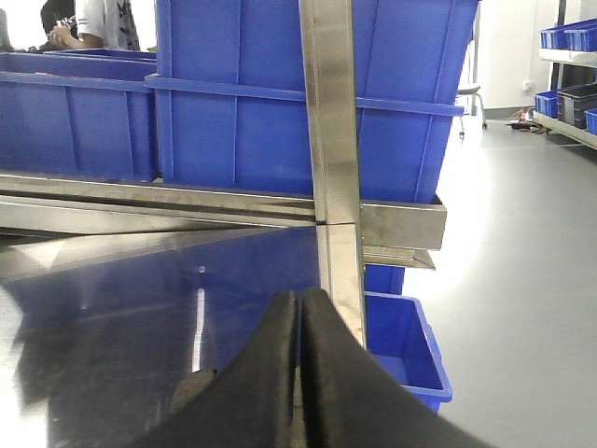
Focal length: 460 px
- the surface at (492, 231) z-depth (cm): 261.3
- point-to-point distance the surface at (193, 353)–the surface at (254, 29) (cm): 46.1
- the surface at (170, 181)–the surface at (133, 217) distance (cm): 10.3
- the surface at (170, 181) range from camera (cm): 75.4
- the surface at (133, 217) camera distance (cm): 67.4
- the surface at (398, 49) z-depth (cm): 66.9
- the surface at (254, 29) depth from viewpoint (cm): 66.0
